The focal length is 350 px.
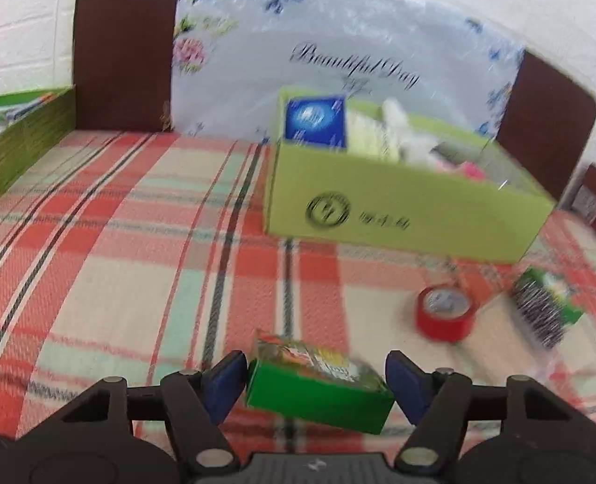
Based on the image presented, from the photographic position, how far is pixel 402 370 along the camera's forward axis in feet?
0.391

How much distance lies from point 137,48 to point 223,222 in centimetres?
29.8

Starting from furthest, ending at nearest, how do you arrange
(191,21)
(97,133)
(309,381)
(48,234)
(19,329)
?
1. (97,133)
2. (191,21)
3. (48,234)
4. (19,329)
5. (309,381)

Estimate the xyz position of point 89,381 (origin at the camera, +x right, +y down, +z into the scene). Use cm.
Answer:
(-12.2, 7.7, 16.2)

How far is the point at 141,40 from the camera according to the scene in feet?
1.215

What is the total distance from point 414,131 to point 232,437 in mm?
350

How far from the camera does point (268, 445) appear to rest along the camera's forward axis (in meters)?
0.156

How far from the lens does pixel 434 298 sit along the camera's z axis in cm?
23.9

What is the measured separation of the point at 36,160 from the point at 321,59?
1.266 ft

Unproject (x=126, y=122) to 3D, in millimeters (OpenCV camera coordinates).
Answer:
(-248, -177, 438)

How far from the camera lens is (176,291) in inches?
9.06

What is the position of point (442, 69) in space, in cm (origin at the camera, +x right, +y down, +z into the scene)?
(19.1, -24.0, 40.4)

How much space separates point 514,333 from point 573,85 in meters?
0.469

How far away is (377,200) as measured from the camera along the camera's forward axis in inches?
10.68

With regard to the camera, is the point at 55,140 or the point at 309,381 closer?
the point at 309,381

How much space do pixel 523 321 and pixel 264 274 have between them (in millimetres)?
215

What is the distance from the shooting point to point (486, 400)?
0.080m

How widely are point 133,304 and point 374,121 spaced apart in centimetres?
31.4

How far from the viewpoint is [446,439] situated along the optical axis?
6.0cm

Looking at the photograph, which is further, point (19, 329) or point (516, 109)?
point (516, 109)

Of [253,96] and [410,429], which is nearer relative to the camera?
[410,429]

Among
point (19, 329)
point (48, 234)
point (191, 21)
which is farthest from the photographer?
point (191, 21)

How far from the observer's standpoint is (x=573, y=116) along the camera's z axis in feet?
1.390
